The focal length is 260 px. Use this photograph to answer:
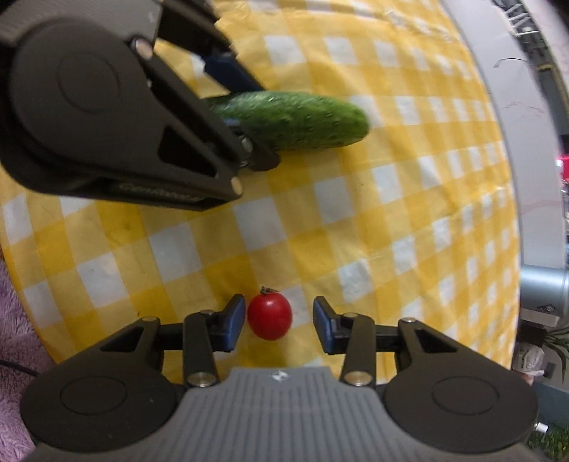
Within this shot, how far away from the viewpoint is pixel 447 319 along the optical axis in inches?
9.45

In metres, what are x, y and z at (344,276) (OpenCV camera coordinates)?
(0.047, 0.027, 0.191)

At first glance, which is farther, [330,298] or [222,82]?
[330,298]

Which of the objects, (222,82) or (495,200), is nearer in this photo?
(222,82)

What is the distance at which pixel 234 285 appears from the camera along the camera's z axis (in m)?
0.166

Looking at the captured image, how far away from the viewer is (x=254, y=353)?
0.172 m

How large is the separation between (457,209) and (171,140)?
0.274 m

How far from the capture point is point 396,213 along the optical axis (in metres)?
0.206

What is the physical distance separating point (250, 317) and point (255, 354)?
3.6cm

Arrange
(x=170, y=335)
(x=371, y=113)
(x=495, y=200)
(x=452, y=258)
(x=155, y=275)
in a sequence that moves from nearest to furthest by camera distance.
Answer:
(x=170, y=335) → (x=155, y=275) → (x=371, y=113) → (x=452, y=258) → (x=495, y=200)

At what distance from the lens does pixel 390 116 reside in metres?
0.202

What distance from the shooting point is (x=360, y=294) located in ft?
0.648

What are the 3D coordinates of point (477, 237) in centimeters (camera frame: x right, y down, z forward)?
(23.1, -0.2, 25.2)

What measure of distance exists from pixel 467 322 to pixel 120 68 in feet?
1.214

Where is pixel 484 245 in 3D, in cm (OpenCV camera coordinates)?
(25.2, 0.7, 25.9)

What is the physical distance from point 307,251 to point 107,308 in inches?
5.49

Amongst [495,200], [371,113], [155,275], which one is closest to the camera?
[155,275]

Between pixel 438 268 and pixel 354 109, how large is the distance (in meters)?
0.172

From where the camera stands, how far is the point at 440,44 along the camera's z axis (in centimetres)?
23.2

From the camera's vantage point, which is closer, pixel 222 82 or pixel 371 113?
pixel 222 82

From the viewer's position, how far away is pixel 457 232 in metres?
0.236

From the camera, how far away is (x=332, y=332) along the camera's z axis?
0.099 m

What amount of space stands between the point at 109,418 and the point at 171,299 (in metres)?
0.120
